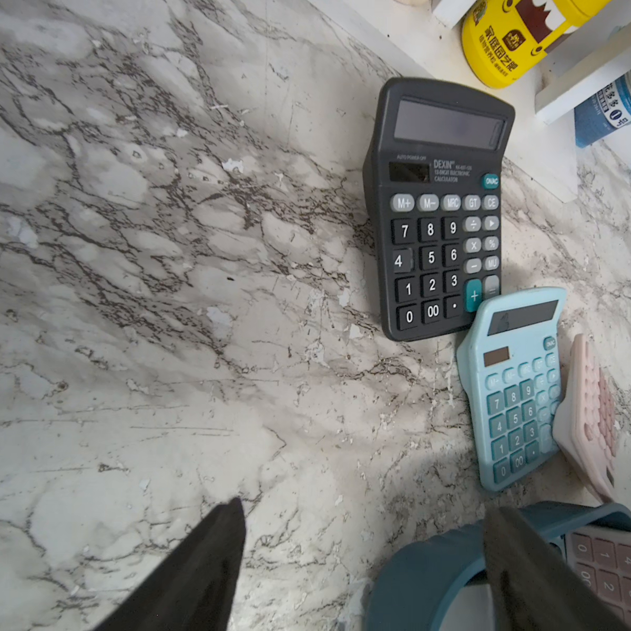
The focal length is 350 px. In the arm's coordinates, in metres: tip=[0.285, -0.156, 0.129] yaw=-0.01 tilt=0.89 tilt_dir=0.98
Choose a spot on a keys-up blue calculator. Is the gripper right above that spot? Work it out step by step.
Keys-up blue calculator: pixel (506, 356)
Spot straight below the gripper: (239, 468)
Offset right in the picture ≈ 0.197 m
Offset up in the picture ≈ 0.069 m
Picture right, in the arm's axes = (cos(yaw), sin(yaw)) = (cos(-0.01), sin(-0.01)) = (1.000, -0.010)
Picture up, in the arm's axes = (-sin(yaw), cos(yaw)) = (0.010, 1.000)
Move = offset right × picture right + offset up × picture up = 0.197 × (1.000, -0.010) + 0.069 × (0.010, 1.000) = (0.198, 0.067) m
Goal = tip + move = (0.285, -0.156) + (0.198, 0.067) = (0.483, -0.089) m
Distance to move = √(0.198² + 0.067²) = 0.209 m
Lined up (within 0.02 m)? 0.209 ≥ 0.02, so no
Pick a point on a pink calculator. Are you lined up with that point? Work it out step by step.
Pink calculator: pixel (583, 419)
Spot straight below the gripper: (239, 468)
Offset right in the picture ≈ 0.272 m
Offset up in the picture ≈ 0.022 m
Picture right, in the arm's axes = (cos(yaw), sin(yaw)) = (cos(-0.01), sin(-0.01)) = (1.000, -0.010)
Picture up, in the arm's axes = (-sin(yaw), cos(yaw)) = (0.010, 1.000)
Move = offset right × picture right + offset up × picture up = 0.272 × (1.000, -0.010) + 0.022 × (0.010, 1.000) = (0.272, 0.019) m
Goal = tip + move = (0.285, -0.156) + (0.272, 0.019) = (0.557, -0.137) m
Distance to move = √(0.272² + 0.019²) = 0.273 m
Lined up (within 0.02 m)? 0.273 ≥ 0.02, so no
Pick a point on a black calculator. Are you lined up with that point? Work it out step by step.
Black calculator: pixel (443, 125)
Spot straight below the gripper: (239, 468)
Offset right in the picture ≈ 0.090 m
Offset up in the picture ≈ 0.192 m
Picture right, in the arm's axes = (cos(yaw), sin(yaw)) = (cos(-0.01), sin(-0.01)) = (1.000, -0.010)
Picture up, in the arm's axes = (-sin(yaw), cos(yaw)) = (0.010, 1.000)
Move = offset right × picture right + offset up × picture up = 0.090 × (1.000, -0.010) + 0.192 × (0.010, 1.000) = (0.092, 0.191) m
Goal = tip + move = (0.285, -0.156) + (0.092, 0.191) = (0.377, 0.035) m
Distance to move = √(0.092² + 0.191²) = 0.212 m
Lined up (within 0.02 m)? 0.212 ≥ 0.02, so no
